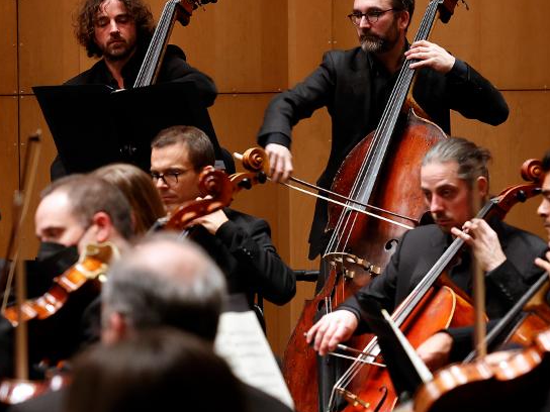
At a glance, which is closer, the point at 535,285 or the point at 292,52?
the point at 535,285

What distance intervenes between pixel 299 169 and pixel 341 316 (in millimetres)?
5344

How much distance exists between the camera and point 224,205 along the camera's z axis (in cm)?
683

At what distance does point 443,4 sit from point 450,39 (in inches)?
130

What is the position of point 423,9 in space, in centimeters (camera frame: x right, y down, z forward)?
(65, -87, 1244)

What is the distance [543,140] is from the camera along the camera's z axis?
41.3ft

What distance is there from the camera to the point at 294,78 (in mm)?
12402

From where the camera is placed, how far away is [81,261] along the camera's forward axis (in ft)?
18.3

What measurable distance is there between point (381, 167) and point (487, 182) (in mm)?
1021

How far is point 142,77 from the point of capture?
912 centimetres

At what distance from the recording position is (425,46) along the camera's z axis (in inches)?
339

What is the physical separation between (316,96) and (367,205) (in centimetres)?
122

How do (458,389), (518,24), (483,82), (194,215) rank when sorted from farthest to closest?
(518,24)
(483,82)
(194,215)
(458,389)

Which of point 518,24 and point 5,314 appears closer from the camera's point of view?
point 5,314

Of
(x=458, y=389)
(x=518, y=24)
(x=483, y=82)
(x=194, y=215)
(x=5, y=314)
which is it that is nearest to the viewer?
(x=458, y=389)

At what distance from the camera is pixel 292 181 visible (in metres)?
8.39

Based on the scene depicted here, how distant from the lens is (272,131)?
8.99 metres

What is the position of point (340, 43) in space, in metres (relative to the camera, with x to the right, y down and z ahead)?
(0.29, -0.72, 12.40)

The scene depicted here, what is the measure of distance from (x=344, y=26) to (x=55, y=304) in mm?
7167

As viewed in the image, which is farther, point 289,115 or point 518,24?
point 518,24

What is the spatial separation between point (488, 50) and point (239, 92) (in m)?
1.14

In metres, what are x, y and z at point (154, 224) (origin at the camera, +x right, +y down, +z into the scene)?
(-0.28, 0.04, 6.57)

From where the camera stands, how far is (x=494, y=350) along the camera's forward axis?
587cm
